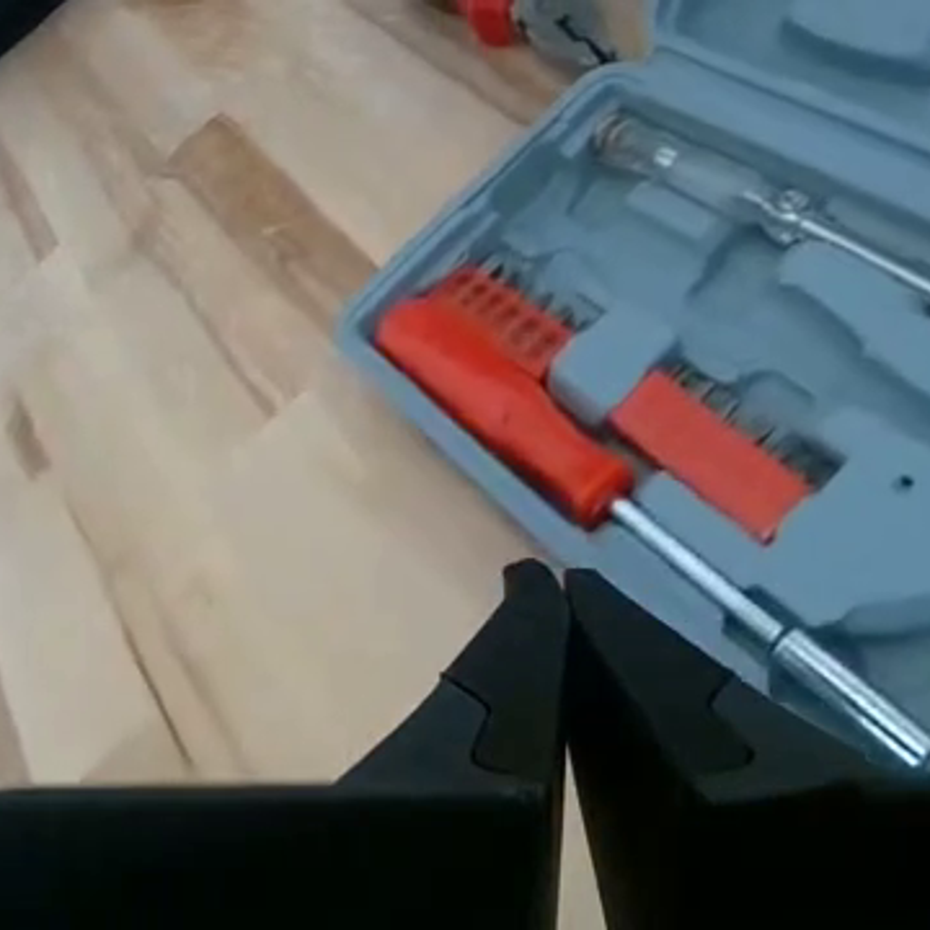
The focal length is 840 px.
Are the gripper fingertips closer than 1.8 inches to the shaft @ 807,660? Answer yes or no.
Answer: No.
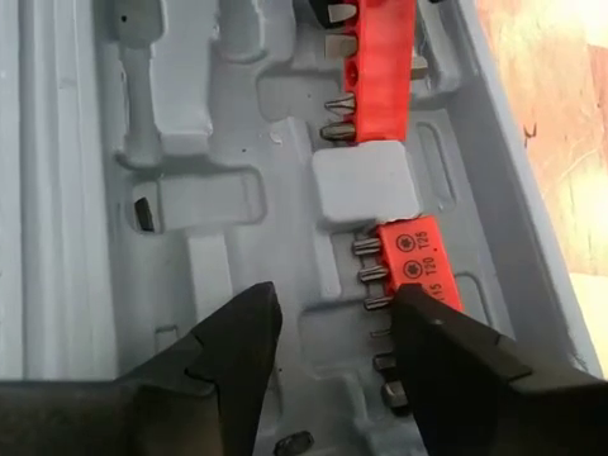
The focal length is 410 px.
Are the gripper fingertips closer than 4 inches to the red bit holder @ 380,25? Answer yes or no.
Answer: Yes.
